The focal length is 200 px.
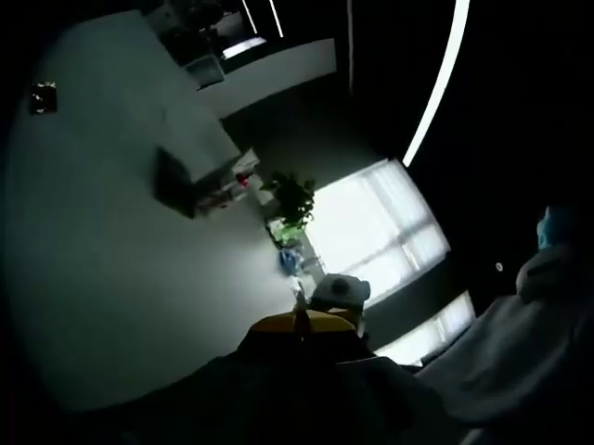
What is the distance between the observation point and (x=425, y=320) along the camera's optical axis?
2112 millimetres

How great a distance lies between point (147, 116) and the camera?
30.3cm

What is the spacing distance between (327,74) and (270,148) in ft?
5.33

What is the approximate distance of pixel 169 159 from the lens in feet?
1.22

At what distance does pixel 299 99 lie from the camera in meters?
3.22

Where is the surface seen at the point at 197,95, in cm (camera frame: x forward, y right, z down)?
(79.6, -56.2, -69.4)

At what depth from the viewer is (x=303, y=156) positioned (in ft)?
9.63

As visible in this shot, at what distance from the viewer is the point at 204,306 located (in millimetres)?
291

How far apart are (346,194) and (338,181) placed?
22.4 cm

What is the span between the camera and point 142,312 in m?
0.16

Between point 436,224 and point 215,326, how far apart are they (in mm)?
3103

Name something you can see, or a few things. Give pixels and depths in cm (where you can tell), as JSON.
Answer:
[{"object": "dark box", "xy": [174, 182], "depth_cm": 36.1}, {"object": "skincare bottles", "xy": [239, 178], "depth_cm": 45.5}, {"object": "white desk", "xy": [102, 241]}, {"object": "green plant", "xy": [290, 199], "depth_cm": 120.5}]

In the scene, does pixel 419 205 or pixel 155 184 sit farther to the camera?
pixel 419 205

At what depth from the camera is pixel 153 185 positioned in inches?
11.21

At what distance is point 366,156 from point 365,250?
145.9cm

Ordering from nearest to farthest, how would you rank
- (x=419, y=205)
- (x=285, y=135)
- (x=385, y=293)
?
(x=385, y=293)
(x=419, y=205)
(x=285, y=135)

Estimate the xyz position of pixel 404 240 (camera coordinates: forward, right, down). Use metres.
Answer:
(2.488, 1.452, 0.253)

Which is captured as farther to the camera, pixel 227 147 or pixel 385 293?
pixel 385 293
